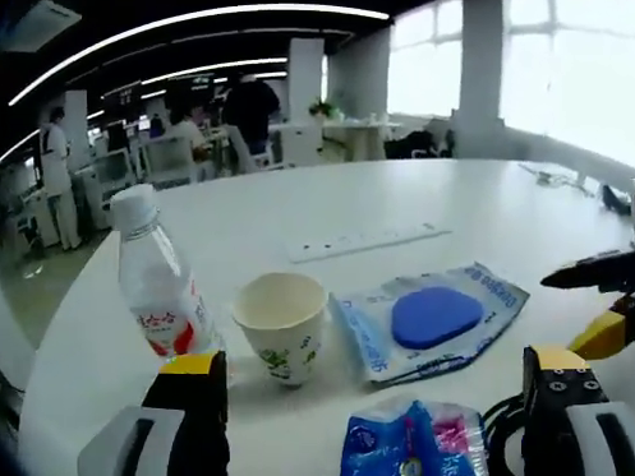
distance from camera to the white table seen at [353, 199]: 2.0 feet
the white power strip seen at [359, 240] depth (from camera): 1.4 feet
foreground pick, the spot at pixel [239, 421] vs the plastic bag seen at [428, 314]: The spot at pixel [239, 421]
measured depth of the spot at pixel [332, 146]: 15.1 feet
